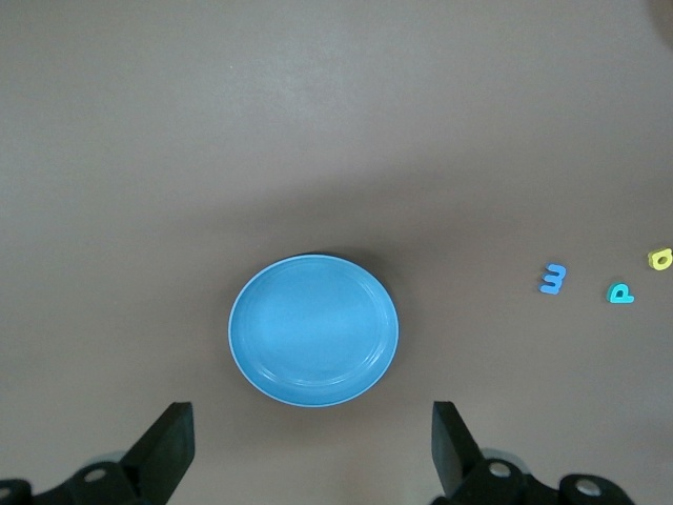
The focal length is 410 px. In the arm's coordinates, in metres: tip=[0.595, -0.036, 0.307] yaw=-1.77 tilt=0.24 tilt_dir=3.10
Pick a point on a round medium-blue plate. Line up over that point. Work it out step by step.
Round medium-blue plate: pixel (314, 330)
Where the gripper would land: (319, 223)
Error right in the image ≈ -0.010 m
Error up in the image ≈ -0.129 m
Image right, in the arm's axes = (cos(yaw), sin(yaw)) = (cos(-1.77), sin(-1.77)) = (-0.198, -0.980)
Image up, in the arm's axes = (-sin(yaw), cos(yaw)) = (0.980, -0.198)
Move = error right × image right + error up × image up = -0.010 × (-0.198, -0.980) + (-0.129) × (0.980, -0.198) = (-0.124, 0.035) m
Target = tip + move = (0.595, -0.036) + (-0.124, 0.035) = (0.471, -0.001) m
Length of the move = √((-0.124)² + 0.035²) = 0.129 m
Lined up before the move (within 0.02 m)? 0.129 ≥ 0.02, so no
